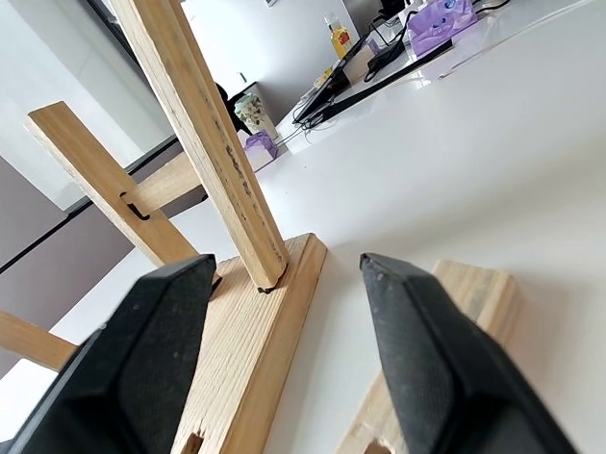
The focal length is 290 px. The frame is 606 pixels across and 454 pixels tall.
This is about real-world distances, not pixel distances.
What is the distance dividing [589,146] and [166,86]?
253 millimetres

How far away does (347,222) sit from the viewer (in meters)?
0.280

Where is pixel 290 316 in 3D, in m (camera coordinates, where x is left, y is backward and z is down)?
(0.009, -0.202, 0.064)

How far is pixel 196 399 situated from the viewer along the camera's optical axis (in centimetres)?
17.8

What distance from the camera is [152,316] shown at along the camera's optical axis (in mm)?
64

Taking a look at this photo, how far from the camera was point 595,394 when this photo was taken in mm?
94

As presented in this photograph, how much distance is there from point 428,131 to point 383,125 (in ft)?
0.376

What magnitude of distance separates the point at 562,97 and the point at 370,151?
0.188 metres

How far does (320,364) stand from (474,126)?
0.838 ft

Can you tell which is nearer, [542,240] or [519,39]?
[542,240]

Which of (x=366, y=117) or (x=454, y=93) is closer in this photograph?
(x=454, y=93)

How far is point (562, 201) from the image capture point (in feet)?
0.535

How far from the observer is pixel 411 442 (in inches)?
2.64

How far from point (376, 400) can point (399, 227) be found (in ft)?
0.454

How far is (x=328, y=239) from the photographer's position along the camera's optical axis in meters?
0.277

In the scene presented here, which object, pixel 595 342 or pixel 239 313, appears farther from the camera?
pixel 239 313

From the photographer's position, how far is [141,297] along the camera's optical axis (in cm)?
6.8

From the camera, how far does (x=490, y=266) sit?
0.156 meters

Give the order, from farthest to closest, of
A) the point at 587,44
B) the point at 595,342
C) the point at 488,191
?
the point at 587,44, the point at 488,191, the point at 595,342

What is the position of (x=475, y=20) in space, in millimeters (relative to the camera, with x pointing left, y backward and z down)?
(-331, -592, -395)

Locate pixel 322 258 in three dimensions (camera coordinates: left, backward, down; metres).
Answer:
(-0.017, -0.253, 0.027)

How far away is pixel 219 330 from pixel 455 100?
35.7cm

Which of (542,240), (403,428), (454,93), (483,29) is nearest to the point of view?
(403,428)
